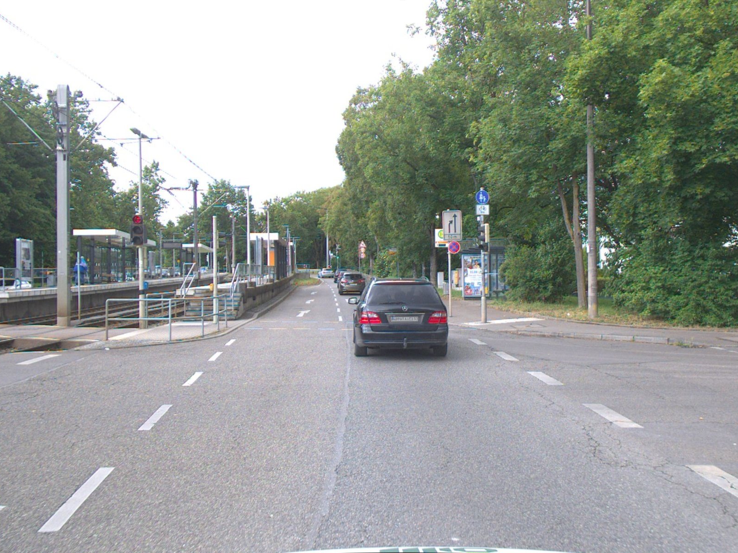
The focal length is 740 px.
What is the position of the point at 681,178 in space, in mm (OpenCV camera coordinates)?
(8198, -2457, 19194)

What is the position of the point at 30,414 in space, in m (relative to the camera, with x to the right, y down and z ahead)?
(-3.62, 1.41, 8.16)

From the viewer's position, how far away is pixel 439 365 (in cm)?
1262

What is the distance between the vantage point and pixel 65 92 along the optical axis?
25.1 metres

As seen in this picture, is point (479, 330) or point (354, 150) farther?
point (354, 150)

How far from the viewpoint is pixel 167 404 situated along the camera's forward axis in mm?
8774

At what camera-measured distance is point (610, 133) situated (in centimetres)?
2045

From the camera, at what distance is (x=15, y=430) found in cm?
731

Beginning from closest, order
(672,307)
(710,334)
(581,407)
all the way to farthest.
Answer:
(581,407) → (710,334) → (672,307)

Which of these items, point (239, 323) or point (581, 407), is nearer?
point (581, 407)

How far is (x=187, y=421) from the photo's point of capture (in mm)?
7754

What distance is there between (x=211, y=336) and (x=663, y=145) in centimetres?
1179

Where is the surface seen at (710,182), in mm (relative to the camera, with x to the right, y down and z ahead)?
(8536, -2247, 18263)

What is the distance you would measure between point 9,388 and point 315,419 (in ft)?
15.1

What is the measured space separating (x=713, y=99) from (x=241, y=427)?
14.6 meters

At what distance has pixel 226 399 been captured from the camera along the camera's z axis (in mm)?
9164

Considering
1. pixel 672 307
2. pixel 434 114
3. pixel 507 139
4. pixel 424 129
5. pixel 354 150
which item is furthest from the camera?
pixel 354 150

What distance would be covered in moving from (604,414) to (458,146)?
29.6 metres

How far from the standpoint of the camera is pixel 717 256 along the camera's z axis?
2006 cm

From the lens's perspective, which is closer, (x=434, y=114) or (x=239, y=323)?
(x=239, y=323)

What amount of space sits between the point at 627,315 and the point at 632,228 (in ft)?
8.33

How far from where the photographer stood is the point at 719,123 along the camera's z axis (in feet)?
55.4

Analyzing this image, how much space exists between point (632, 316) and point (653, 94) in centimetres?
776
